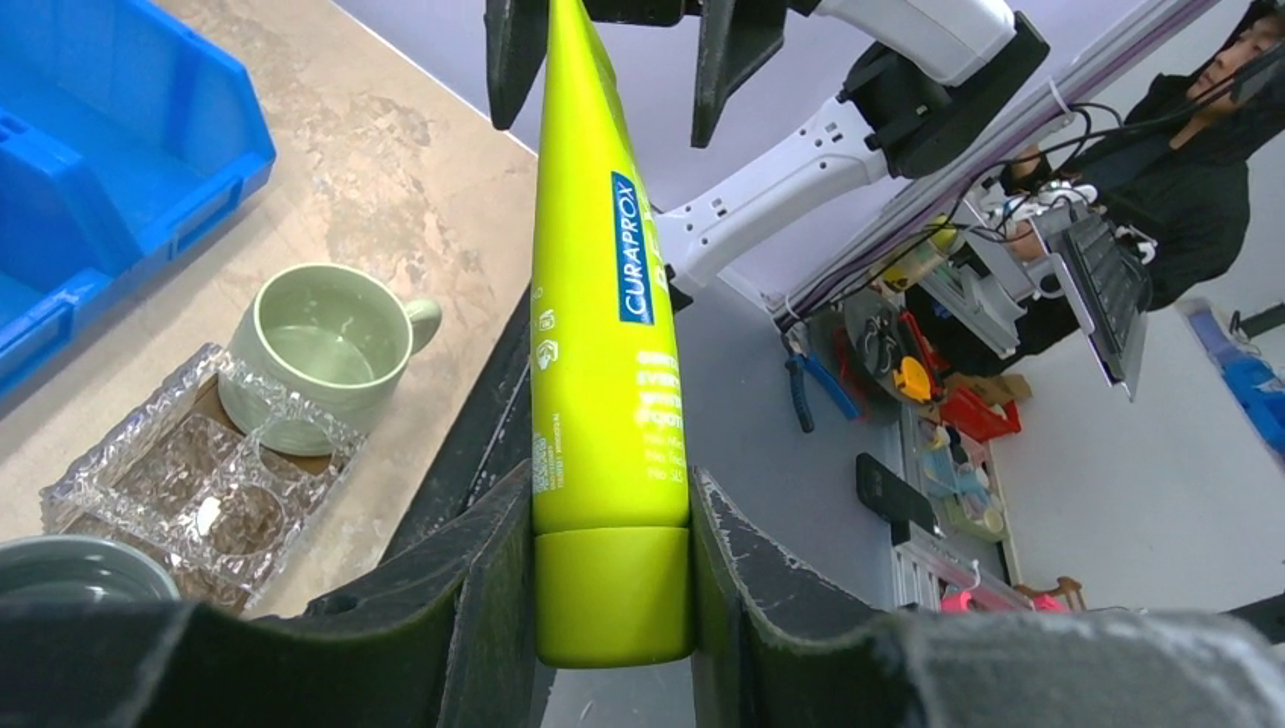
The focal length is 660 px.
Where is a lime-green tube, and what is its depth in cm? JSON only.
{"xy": [608, 455], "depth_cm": 11.2}
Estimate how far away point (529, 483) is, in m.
0.12
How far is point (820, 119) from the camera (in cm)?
51.1
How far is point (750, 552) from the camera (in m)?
0.09
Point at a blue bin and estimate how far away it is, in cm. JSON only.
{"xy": [135, 143], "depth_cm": 49.2}
